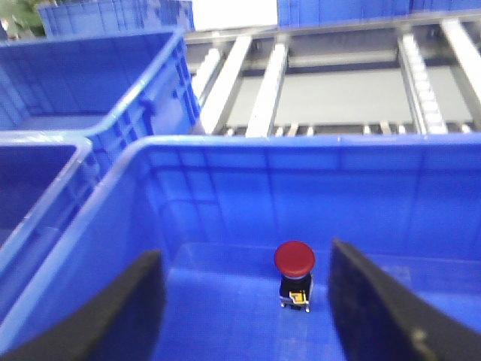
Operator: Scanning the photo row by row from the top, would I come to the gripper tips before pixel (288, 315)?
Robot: Yes.
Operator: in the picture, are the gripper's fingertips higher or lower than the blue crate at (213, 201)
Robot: In the picture, the gripper's fingertips appear lower than the blue crate at (213, 201).
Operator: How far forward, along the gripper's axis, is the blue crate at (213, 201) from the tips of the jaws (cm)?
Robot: Estimated 28.5 centimetres.
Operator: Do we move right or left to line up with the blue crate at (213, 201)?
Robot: left
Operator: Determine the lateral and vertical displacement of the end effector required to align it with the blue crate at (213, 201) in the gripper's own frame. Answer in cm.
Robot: It's 3.4 centimetres to the left and 10.8 centimetres down in the gripper's frame.
